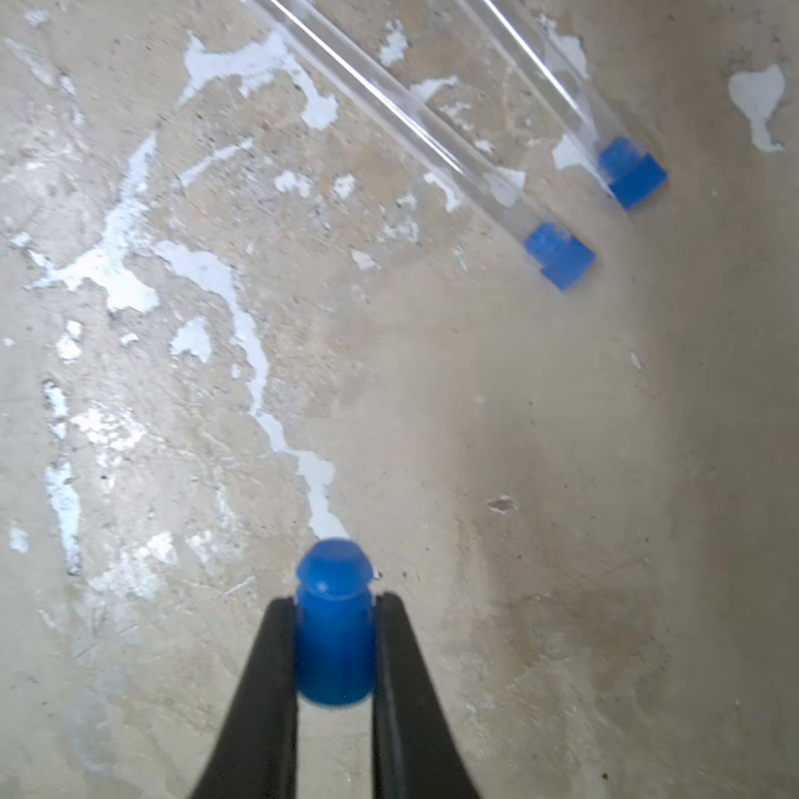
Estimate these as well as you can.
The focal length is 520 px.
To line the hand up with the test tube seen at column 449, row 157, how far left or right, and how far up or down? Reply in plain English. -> Move the gripper 4.4 cm to the right and 5.8 cm up.
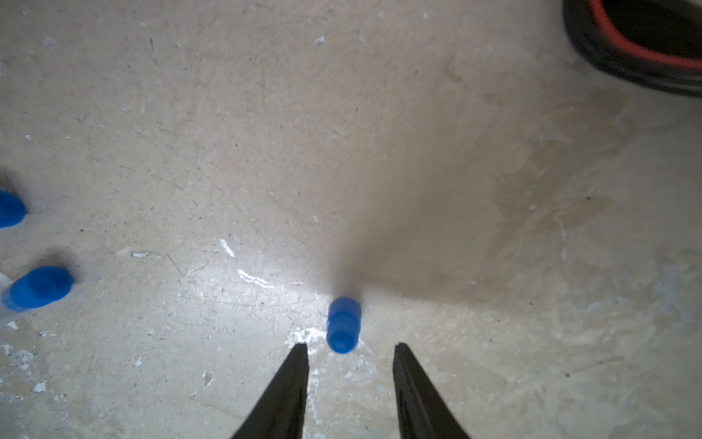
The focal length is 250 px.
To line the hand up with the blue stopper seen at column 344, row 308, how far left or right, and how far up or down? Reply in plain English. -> Move the gripper 0.3 cm to the left and 0.3 cm up.
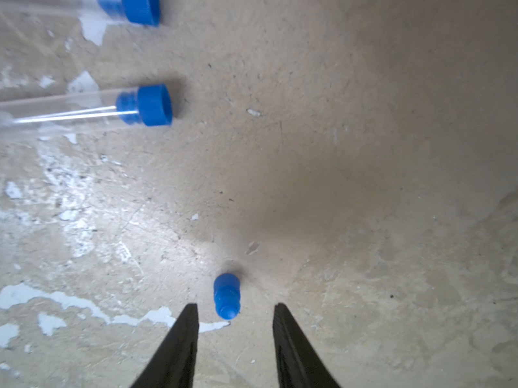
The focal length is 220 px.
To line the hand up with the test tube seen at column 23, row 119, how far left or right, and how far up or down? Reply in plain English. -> Move the gripper 9.8 cm to the left and 7.2 cm up.
